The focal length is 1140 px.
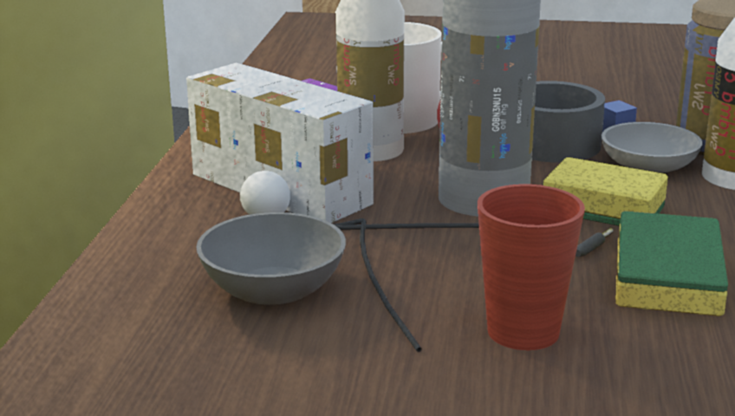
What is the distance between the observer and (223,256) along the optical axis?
82.1cm

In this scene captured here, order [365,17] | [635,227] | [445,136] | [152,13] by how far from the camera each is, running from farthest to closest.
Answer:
[152,13] → [365,17] → [445,136] → [635,227]

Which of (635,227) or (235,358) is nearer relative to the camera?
(235,358)

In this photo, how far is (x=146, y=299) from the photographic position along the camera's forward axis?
0.799 m

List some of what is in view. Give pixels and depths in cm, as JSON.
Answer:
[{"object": "bowl", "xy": [652, 145], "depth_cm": 104.8}, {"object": "plug", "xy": [592, 243], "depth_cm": 86.0}, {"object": "cup", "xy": [527, 261], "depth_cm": 70.0}]

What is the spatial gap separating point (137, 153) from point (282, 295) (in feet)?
2.578

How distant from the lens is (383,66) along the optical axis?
3.289 feet

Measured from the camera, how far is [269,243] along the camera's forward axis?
0.841 metres

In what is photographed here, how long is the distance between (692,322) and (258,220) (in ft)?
1.033

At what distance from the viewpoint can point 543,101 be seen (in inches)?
43.13

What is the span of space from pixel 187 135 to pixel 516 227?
0.494 metres

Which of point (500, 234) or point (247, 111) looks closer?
point (500, 234)

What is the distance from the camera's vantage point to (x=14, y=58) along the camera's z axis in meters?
1.126

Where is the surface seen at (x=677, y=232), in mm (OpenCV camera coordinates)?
(227, 18, 836)

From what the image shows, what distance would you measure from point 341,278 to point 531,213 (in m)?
0.155

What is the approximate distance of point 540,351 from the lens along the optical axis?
732 millimetres

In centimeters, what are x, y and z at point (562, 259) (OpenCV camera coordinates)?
(12.1, 3.2, 70.6)

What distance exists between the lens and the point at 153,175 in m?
1.008
